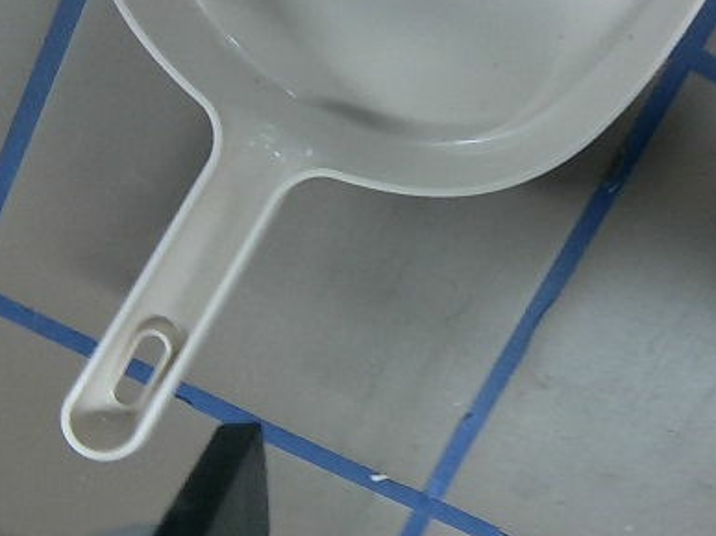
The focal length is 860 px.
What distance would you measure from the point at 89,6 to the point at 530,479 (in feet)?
0.946

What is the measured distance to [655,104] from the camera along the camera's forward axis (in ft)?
1.179

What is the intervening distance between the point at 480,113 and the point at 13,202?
0.693 feet

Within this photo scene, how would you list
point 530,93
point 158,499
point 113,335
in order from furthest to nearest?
point 158,499
point 113,335
point 530,93

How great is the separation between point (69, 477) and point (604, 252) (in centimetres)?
26.5

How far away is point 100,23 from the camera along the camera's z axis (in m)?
0.384

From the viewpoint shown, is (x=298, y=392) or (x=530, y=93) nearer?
(x=530, y=93)

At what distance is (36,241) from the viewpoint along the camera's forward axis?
40.2 cm

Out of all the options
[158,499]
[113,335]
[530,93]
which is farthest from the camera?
[158,499]

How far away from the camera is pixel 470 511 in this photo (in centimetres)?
39.9

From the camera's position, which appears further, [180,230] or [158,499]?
[158,499]

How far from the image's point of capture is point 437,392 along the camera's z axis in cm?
39.3

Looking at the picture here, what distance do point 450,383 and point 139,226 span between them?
15.7 centimetres

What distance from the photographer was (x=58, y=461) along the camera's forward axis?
41.1 cm

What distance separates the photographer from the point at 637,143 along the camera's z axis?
14.28 inches

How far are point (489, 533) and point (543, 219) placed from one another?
0.150 metres

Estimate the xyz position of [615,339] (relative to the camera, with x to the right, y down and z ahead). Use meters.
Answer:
(0.116, 0.033, 0.379)

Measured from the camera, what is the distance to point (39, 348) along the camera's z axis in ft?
1.335

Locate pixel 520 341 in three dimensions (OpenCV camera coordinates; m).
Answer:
(0.074, 0.033, 0.384)

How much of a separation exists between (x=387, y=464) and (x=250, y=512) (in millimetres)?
272

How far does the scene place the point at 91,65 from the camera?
38.8 cm

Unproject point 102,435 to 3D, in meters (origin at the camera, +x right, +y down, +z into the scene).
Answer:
(-0.110, 0.073, 0.388)
